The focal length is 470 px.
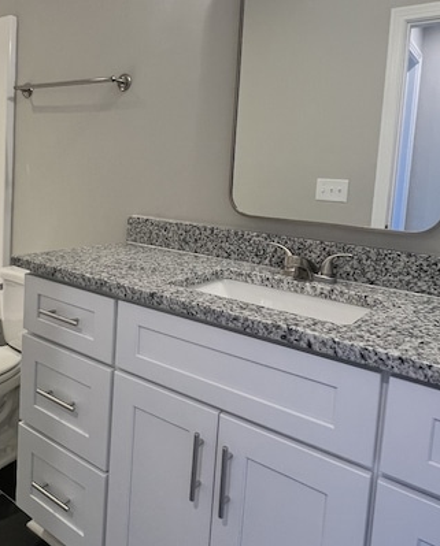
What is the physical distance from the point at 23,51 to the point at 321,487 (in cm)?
202

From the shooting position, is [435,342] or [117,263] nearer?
[435,342]

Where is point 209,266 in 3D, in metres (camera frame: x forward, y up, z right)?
(1.46, 0.03, -0.04)

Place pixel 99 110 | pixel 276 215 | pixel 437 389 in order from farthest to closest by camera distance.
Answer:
1. pixel 99 110
2. pixel 276 215
3. pixel 437 389

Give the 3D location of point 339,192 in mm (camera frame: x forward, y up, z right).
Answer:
(1380, 242, 326)

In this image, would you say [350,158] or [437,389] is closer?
[437,389]

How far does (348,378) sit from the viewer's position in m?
0.93

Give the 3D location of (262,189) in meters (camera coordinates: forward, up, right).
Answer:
(1.48, 0.27, 0.13)

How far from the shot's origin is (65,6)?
1752mm

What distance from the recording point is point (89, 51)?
5.68 ft

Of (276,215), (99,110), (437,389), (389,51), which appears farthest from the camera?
(99,110)

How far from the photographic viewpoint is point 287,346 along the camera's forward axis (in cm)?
98

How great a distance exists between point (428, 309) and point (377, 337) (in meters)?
0.30

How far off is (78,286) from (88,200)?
2.40ft

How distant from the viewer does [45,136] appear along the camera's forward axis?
1952 millimetres

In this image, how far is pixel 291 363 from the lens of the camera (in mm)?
983

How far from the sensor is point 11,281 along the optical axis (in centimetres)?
197

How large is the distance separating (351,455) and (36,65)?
189 cm

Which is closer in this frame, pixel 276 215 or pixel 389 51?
pixel 389 51

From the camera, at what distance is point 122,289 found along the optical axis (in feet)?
3.79

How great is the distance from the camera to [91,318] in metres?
1.25

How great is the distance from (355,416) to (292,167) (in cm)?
74

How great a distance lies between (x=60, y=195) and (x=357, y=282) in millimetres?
1262
